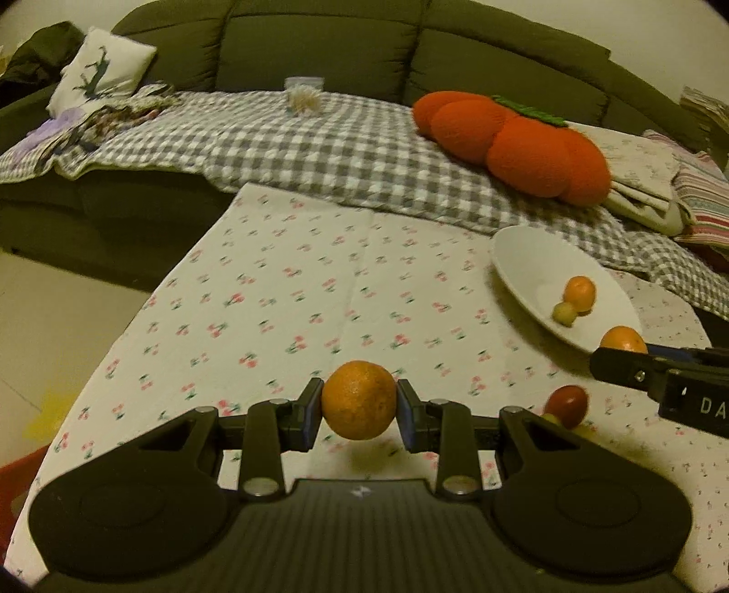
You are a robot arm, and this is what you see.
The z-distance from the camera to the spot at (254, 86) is 32.1 inches.
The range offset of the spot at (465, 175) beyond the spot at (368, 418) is 12.6 inches.
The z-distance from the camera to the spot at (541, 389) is 10.6 inches.
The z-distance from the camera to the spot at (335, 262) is 14.3 inches.
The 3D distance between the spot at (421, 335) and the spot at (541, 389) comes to 4.9 inches.
